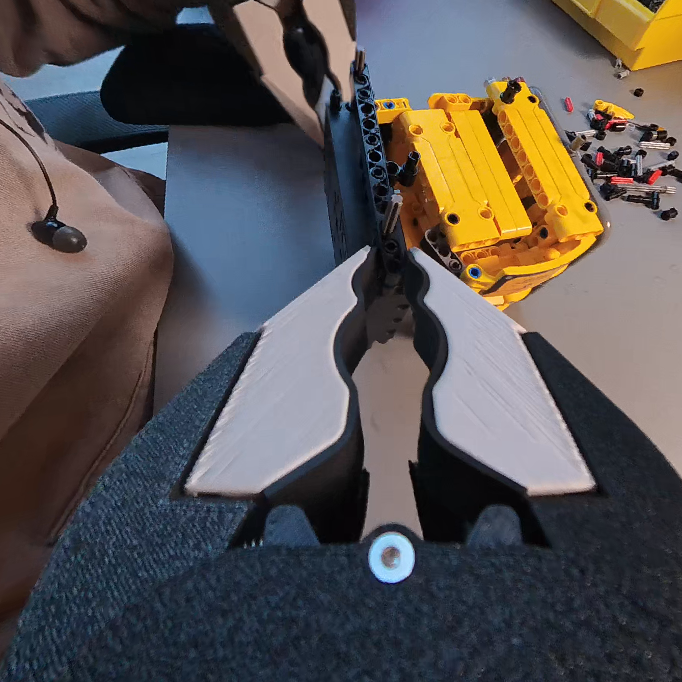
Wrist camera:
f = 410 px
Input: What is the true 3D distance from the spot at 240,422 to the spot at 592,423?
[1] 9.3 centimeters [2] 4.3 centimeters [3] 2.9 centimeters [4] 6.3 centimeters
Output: 4
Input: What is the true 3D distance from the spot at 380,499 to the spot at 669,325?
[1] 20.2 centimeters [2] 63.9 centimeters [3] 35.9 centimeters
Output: 1
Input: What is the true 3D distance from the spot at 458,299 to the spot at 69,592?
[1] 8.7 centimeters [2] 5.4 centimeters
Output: 1
